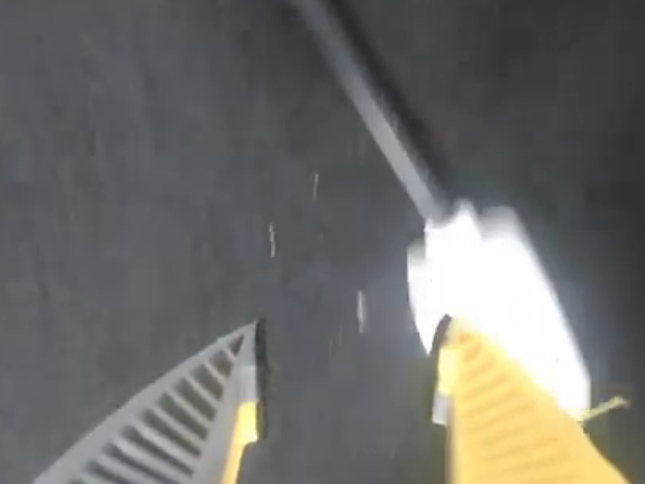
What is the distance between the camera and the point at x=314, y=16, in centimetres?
approximately 14.5 cm

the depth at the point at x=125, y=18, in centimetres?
approximately 14.5 cm

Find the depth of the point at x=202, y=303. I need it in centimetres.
approximately 17.9 cm

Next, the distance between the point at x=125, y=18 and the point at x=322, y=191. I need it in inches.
approximately 2.2 in

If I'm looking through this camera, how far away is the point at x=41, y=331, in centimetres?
approximately 18.1 cm

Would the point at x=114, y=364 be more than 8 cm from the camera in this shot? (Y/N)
Y

